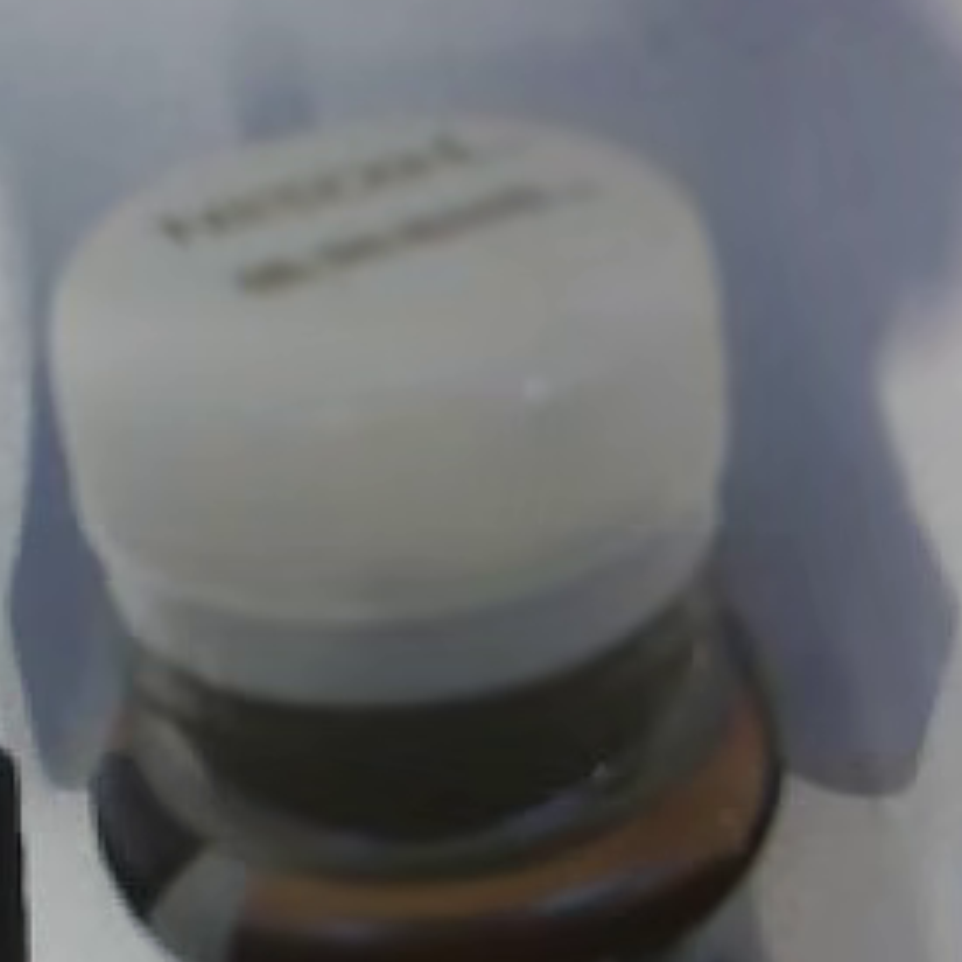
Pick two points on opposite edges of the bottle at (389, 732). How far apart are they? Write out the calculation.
True size ≈ 3.5 cm
Edges: (103, 759), (762, 698)
Apparent size = √((762 - 103)² + (759 - 698)²) = 662 px
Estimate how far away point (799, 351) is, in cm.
11.3
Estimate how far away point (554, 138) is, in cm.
10.5
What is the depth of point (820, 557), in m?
0.122
